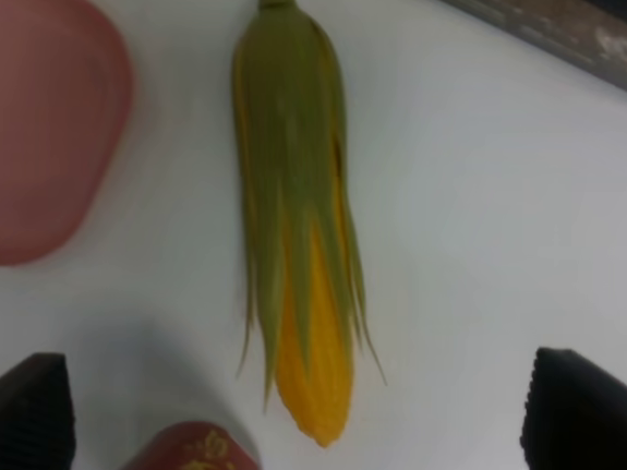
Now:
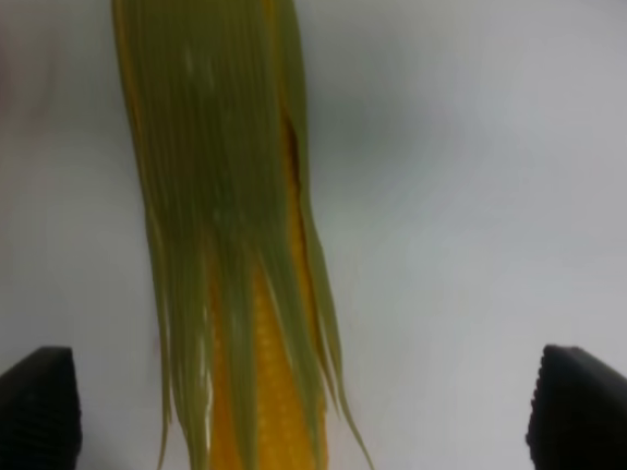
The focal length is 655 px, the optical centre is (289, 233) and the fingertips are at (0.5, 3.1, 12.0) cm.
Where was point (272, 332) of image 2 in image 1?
[321, 268]
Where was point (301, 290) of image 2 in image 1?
[338, 247]
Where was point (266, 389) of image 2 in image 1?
[316, 306]
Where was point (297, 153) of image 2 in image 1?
[340, 157]
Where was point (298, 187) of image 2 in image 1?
[340, 179]
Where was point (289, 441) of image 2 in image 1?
[329, 344]
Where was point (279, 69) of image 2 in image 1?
[329, 105]
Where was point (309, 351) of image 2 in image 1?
[343, 287]
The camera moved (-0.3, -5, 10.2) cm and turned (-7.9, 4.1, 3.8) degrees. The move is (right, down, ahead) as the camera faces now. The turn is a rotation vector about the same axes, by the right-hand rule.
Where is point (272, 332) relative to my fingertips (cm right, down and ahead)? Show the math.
In image 1: (321, 268)
Lens distortion: small
With the camera's turn undone = (321, 268) rotated by (7.9, -4.1, -3.8) degrees = (273, 177)
Disparity in y = 177 - 332 = -155 px
Pixels from centre = 177 - 233 = -56 px
Depth = (focal length · move down - pixels from centre · move ahead) / disparity = (655 · (-5) - (-56) · 10.2) / (-155) = (-3275 - (-571.2)) / (-155) = -2703.8 / (-155) = 17.4 cm
Right of the camera = (x - centre x) · depth / focal length = (272 - 289) · 17.4 / 655 = -0.5 cm
Down from the camera = (y - centre y) · depth / focal length = (332 - 233) · 17.4 / 655 = 2.6 cm
Offset = (right, down, depth) - fingertips = (-0.5, 2.6, 17.4) - (0.5, 3.1, 12.0) = (-1.0, -0.5, 5.4) cm
Between the fingers? no
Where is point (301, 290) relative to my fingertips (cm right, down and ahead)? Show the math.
In image 1: (338, 247)
Lens distortion: small
With the camera's turn undone = (338, 247) rotated by (7.9, -4.1, -3.8) degrees = (289, 155)
Disparity in y = 155 - 290 = -135 px
Pixels from centre = 155 - 233 = -78 px
Depth = (focal length · move down - pixels from centre · move ahead) / disparity = (655 · (-5) - (-78) · 10.2) / (-135) = (-3275 - (-795.6)) / (-135) = -2479.4 / (-135) = 18.4 cm
Right of the camera = (x - centre x) · depth / focal length = (301 - 289) · 18.4 / 655 = 0.3 cm
Down from the camera = (y - centre y) · depth / focal length = (290 - 233) · 18.4 / 655 = 1.6 cm
Offset = (right, down, depth) - fingertips = (0.3, 1.6, 18.4) - (0.5, 3.1, 12.0) = (-0.2, -1.5, 6.4) cm
Between the fingers? no
